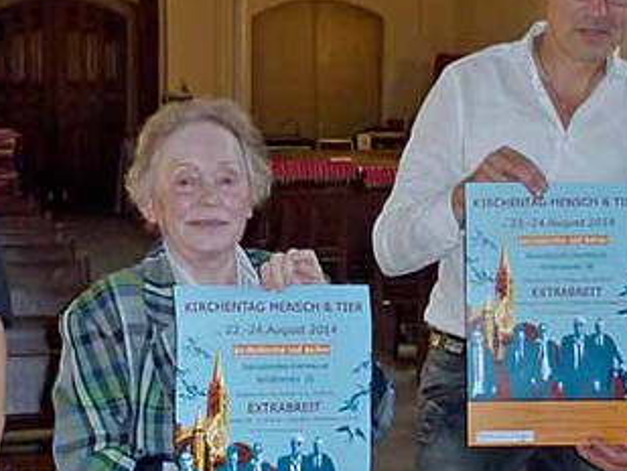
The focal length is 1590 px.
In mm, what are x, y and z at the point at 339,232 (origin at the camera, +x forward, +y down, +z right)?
(11680, -21, 193)

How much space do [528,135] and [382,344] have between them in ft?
24.0

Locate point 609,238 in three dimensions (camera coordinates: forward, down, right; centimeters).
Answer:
(275, 1, 51)

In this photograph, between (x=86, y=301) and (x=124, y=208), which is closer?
(x=86, y=301)

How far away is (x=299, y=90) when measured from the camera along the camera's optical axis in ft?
72.9

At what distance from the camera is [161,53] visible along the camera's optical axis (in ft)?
70.8

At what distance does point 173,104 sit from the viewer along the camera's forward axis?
2.46 m

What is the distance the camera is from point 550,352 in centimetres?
277

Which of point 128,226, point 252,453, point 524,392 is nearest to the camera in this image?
point 252,453

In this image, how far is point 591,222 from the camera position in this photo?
9.01 ft

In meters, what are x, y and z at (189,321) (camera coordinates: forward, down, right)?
(2.28, 0.12, -0.18)

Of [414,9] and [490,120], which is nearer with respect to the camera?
[490,120]

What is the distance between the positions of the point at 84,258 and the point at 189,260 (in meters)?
5.13

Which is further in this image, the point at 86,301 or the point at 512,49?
the point at 512,49

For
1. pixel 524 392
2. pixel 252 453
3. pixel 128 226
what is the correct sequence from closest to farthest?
pixel 252 453, pixel 524 392, pixel 128 226

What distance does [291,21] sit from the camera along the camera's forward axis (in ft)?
73.0

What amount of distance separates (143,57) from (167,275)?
1983cm

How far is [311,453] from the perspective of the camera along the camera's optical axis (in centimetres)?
236

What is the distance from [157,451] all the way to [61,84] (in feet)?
66.5

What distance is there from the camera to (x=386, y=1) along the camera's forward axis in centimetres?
2221

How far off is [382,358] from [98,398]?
25.8ft

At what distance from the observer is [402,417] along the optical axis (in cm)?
860

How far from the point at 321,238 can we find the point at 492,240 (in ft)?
30.1
